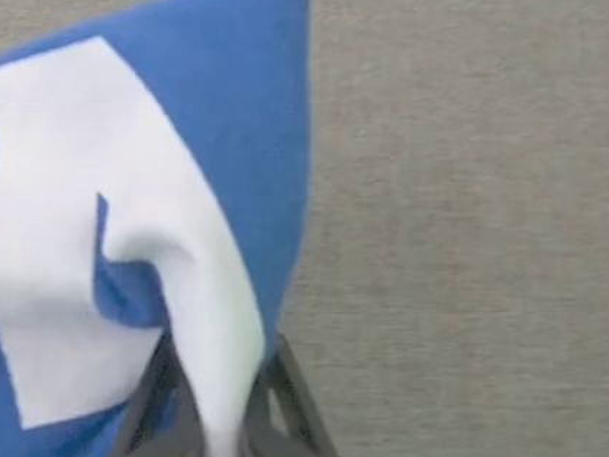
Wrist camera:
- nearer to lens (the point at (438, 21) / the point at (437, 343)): the point at (437, 343)
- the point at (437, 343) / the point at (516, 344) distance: 2.1 centimetres
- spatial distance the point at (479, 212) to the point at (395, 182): 2.4 centimetres
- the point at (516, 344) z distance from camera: 18.9 centimetres
